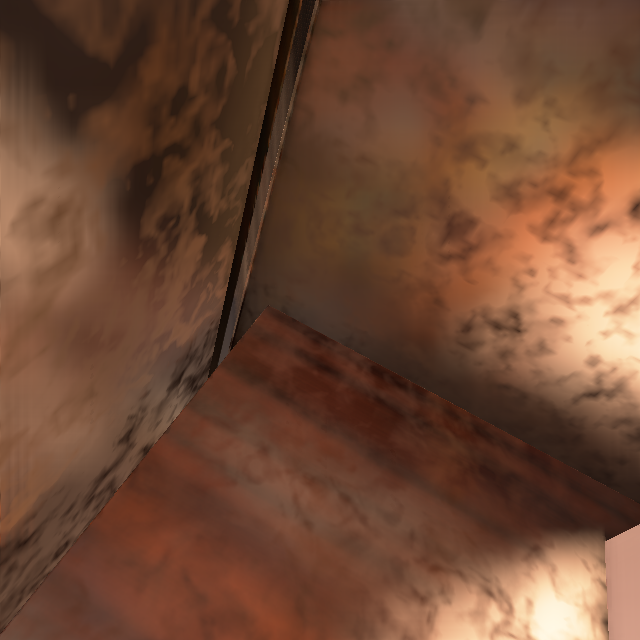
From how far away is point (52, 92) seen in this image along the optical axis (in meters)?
0.21

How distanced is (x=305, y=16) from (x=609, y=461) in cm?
59.1

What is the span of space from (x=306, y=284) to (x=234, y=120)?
263 mm

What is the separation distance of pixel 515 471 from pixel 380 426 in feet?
0.52

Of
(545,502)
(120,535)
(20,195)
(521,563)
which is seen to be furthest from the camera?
(545,502)

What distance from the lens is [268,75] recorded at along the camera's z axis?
395 mm

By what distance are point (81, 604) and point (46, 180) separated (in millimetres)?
288

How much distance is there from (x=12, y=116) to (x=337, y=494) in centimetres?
37.8

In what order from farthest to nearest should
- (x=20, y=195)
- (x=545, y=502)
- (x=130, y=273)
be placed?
(x=545, y=502), (x=130, y=273), (x=20, y=195)

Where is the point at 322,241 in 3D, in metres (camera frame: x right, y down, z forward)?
(0.003, -0.092, 0.564)

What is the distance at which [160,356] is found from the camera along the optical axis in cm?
48.4

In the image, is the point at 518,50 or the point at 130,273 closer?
the point at 130,273

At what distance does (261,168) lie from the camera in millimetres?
461

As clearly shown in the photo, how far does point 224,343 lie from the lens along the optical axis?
654 millimetres

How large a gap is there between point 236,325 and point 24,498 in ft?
1.25

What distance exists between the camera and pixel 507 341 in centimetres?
54.7

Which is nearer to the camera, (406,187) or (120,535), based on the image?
(120,535)

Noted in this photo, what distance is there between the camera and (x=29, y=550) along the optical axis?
1.384ft

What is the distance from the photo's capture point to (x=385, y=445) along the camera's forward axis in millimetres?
499

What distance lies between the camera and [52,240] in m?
0.25

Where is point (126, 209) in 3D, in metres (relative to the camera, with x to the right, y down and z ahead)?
(-0.121, -0.069, 0.302)

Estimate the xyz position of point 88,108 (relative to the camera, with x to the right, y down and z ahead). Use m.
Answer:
(-0.111, -0.101, 0.231)

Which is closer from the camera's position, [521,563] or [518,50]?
[518,50]
